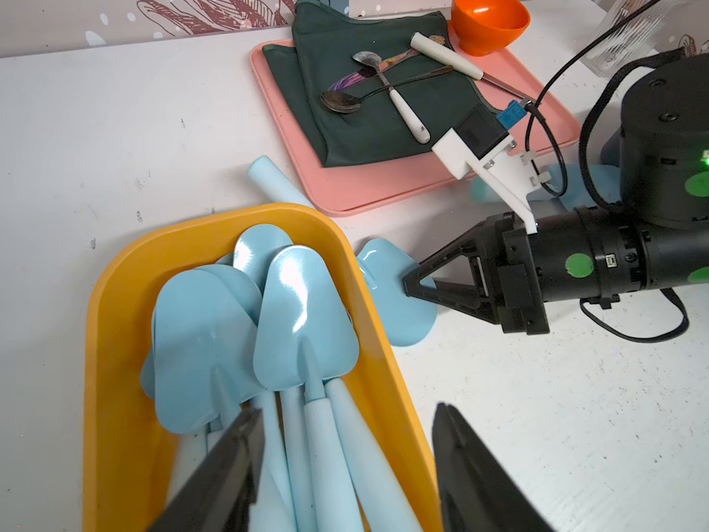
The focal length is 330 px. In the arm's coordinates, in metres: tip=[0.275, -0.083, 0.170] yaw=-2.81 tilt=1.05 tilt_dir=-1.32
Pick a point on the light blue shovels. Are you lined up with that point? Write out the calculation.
Light blue shovels: at (293, 334)
Where the gripper would land, going straight down: (323, 441)
Error right in the image ~ -0.023 m
Error up in the image ~ 0.059 m
Image right, in the arm's axes = (cos(yaw), sin(yaw)) = (cos(-2.81), sin(-2.81)) = (-0.946, -0.326)
Image up, in the arm's axes = (-sin(yaw), cos(yaw)) = (0.326, -0.946)
Move = error right * image right + error up * image up = -0.023 * (-0.946, -0.326) + 0.059 * (0.326, -0.946) = (0.041, -0.048) m
Target = tip + move = (0.275, -0.083) + (0.041, -0.048) = (0.316, -0.131) m
Distance to move = sqrt(0.041**2 + (-0.048)**2) = 0.063 m
Lined up (within 0.02 m)? 0.063 >= 0.02, so no
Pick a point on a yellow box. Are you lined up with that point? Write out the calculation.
Yellow box: at (106, 353)
Where the gripper would land, going straight down: (323, 441)
Error right in the image ~ -0.128 m
Error up in the image ~ 0.041 m
Image right, in the arm's axes = (cos(yaw), sin(yaw)) = (cos(-2.81), sin(-2.81)) = (-0.946, -0.326)
Image up, in the arm's axes = (-sin(yaw), cos(yaw)) = (0.326, -0.946)
Move = error right * image right + error up * image up = -0.128 * (-0.946, -0.326) + 0.041 * (0.326, -0.946) = (0.134, 0.003) m
Target = tip + move = (0.275, -0.083) + (0.134, 0.003) = (0.409, -0.080) m
Distance to move = sqrt(0.134**2 + 0.003**2) = 0.134 m
Lined up (within 0.02 m)? 0.134 >= 0.02, so no
